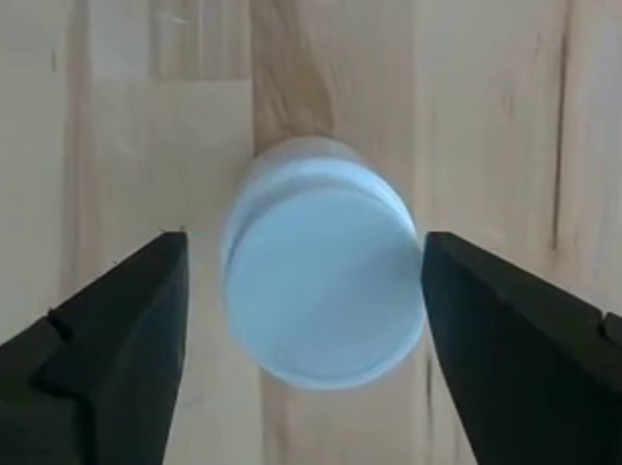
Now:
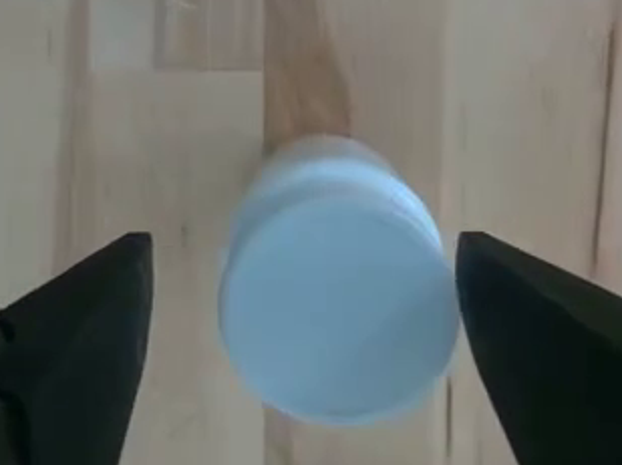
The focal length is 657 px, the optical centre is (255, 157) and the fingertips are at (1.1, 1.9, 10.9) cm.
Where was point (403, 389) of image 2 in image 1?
[382, 353]
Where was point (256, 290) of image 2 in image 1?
[257, 274]
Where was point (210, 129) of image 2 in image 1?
[204, 134]
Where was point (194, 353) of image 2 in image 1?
[196, 337]
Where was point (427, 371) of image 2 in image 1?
[401, 337]
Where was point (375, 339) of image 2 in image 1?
[358, 312]
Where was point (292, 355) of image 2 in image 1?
[289, 326]
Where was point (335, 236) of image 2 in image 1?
[323, 226]
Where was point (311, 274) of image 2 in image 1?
[303, 259]
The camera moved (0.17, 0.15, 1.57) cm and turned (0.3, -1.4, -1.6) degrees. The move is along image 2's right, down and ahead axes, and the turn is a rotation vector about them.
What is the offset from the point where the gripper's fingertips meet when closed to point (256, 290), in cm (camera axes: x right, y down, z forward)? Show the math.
Match in image 1: (257, 274)
Lens distortion: small, but the point shifts too little to triangulate reliably
Depth by eye ≈ 10.2 cm
Right of the camera = (x - centre x) × depth / focal length = (256 - 255) × 10.2 / 657 = 0.0 cm
Down from the camera = (y - centre y) × depth / focal length = (290 - 157) × 10.2 / 657 = 2.1 cm
From the fingertips = (right, down, depth) - fingertips = (0.0, 2.1, 10.2) - (1.1, 1.9, 10.9) = (-1.1, 0.2, -0.7) cm
If I closed now, would that point be between the fingertips? yes
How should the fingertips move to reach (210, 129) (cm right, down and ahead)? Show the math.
Match in image 1: (204, 134)
Lens distortion: small, but the point shifts too little to triangulate reliably
Depth by eye ≈ 16.5 cm
Right of the camera = (x - centre x) × depth / focal length = (210 - 255) × 16.5 / 657 = -1.1 cm
Down from the camera = (y - centre y) × depth / focal length = (129 - 157) × 16.5 / 657 = -0.7 cm
From the fingertips = (right, down, depth) - fingertips = (-1.1, -0.7, 16.5) - (1.1, 1.9, 10.9) = (-2.2, -2.6, 5.6) cm
If I closed now, would that point be between the fingertips? no
